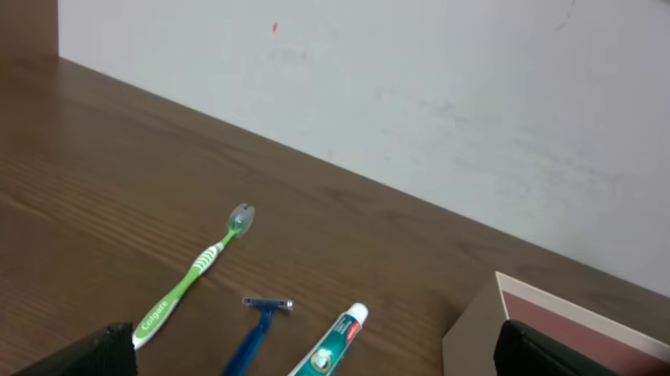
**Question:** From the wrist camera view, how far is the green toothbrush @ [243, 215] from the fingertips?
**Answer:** It measures 0.312 metres.

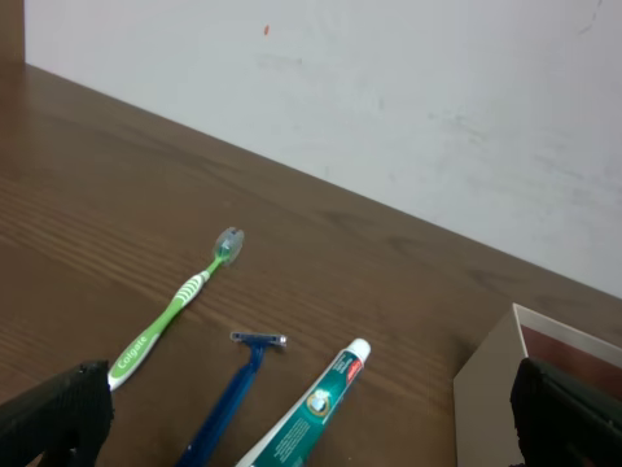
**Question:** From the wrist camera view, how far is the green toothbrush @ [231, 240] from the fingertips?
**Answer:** It measures 0.310 metres.

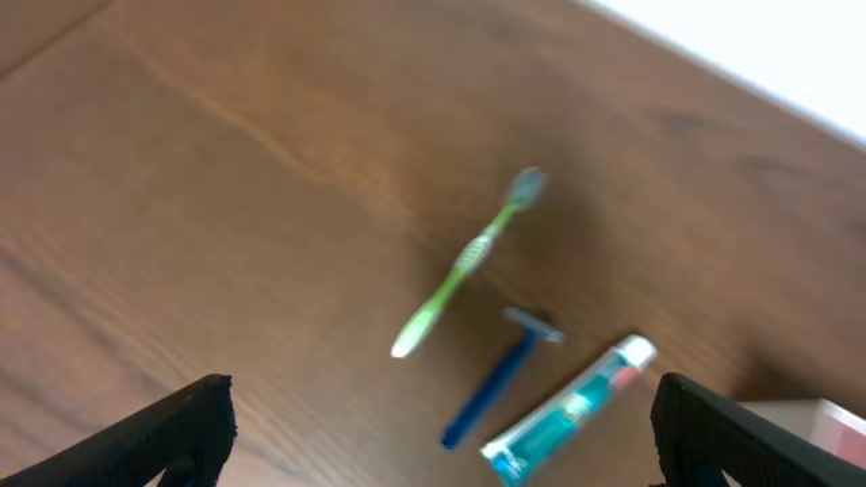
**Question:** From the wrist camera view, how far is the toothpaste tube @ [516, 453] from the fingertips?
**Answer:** It measures 0.240 metres.

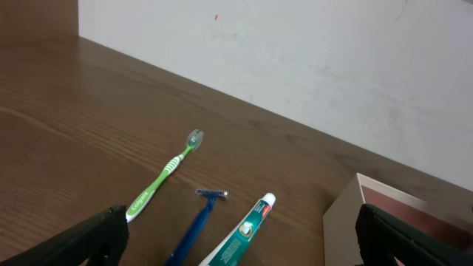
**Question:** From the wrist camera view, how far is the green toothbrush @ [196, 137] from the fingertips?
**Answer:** It measures 0.312 metres.

